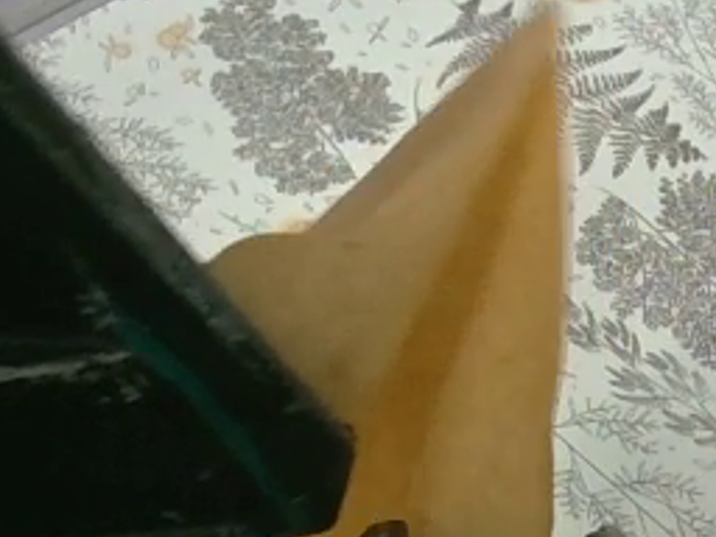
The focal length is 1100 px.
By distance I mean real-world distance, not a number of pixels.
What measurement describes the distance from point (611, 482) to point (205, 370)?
39.4cm

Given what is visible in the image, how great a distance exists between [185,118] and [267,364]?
1.542 ft

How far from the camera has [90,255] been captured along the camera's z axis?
9.6 centimetres

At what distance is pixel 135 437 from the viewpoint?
10.7 centimetres

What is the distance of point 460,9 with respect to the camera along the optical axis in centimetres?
61.7

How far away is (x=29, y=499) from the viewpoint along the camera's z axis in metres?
0.10

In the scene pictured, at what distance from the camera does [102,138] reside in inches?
22.01

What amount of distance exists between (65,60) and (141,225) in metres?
0.51

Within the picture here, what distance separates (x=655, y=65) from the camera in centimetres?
60.4

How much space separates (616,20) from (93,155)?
57.0 cm

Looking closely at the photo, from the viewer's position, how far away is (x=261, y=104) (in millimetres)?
576

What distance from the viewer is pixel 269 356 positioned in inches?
4.40

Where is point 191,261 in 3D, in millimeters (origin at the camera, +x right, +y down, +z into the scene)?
(-15, 0, 103)

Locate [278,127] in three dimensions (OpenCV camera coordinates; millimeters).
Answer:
(-37, -68, 568)

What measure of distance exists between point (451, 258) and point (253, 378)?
0.03m

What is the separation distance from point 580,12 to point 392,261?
21.08 inches

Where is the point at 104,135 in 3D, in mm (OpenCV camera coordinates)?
(-119, -62, 560)

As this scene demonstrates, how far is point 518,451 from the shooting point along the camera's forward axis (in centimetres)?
13.1
